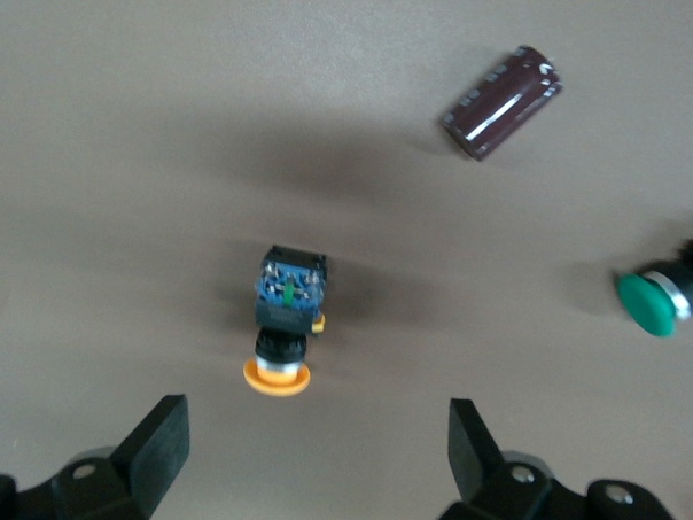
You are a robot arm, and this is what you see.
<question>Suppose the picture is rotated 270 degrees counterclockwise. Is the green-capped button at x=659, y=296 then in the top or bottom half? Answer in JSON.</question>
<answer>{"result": "bottom"}</answer>
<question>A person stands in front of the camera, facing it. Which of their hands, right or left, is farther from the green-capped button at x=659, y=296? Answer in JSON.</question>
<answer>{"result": "right"}</answer>
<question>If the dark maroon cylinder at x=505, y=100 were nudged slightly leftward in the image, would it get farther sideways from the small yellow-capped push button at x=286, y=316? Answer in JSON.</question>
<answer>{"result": "no"}</answer>
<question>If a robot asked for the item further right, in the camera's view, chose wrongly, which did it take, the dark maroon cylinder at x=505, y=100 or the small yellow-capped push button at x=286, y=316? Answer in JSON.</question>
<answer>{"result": "the small yellow-capped push button"}</answer>
